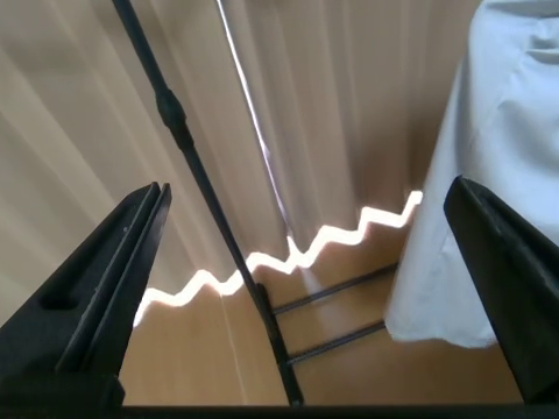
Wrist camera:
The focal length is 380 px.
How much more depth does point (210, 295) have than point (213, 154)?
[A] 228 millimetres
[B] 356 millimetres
B
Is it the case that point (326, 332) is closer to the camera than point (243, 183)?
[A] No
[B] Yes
A
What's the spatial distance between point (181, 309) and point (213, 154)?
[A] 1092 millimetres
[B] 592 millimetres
B
